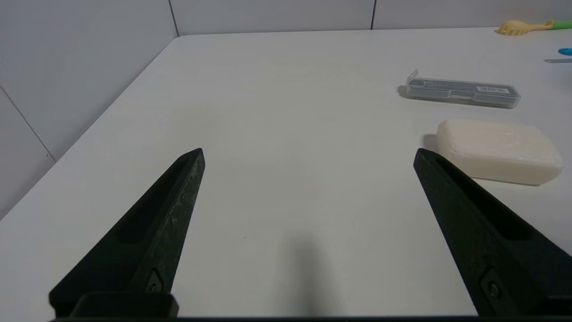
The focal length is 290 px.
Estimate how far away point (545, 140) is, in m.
0.269
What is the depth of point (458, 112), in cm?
37.4
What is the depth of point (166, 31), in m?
0.606
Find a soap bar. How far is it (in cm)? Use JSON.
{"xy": [498, 150], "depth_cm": 26.7}
